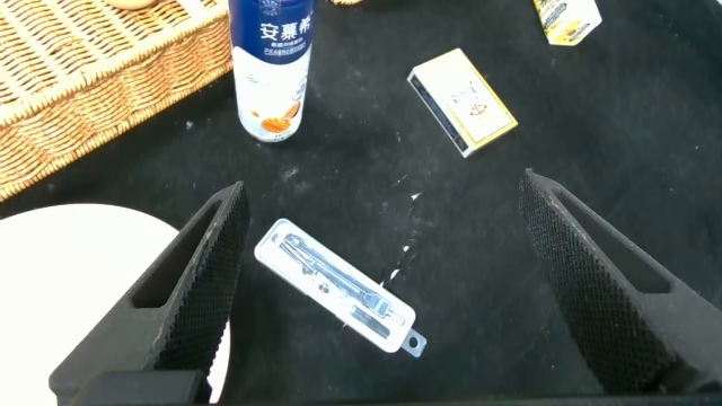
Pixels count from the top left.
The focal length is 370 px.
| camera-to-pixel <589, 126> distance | 39.0 centimetres |
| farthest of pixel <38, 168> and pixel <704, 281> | pixel <704, 281> |
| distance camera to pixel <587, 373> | 29.5 centimetres |
